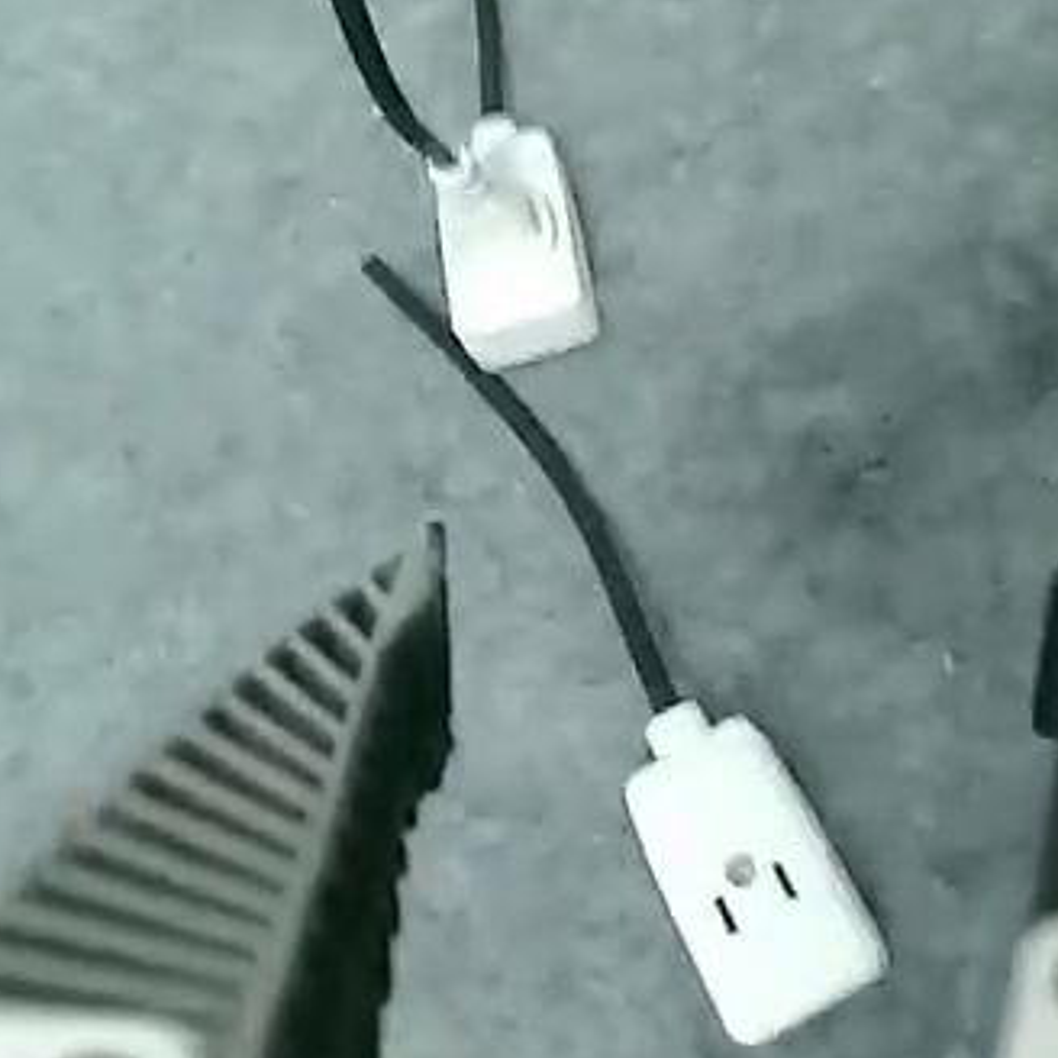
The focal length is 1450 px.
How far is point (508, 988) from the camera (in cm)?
27.5
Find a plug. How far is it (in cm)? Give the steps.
Pixel: (782, 937)
Edges: (666, 710), (818, 1013)
Span in the image = √((818 - 666)² + (1013 - 710)²) = 339 px
True span ≈ 5.7 cm
Depth = focal length · true span / span in the image = 1450 · 5.7 / 339 = 24.4 cm
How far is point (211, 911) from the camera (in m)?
0.083
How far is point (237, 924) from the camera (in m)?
0.082
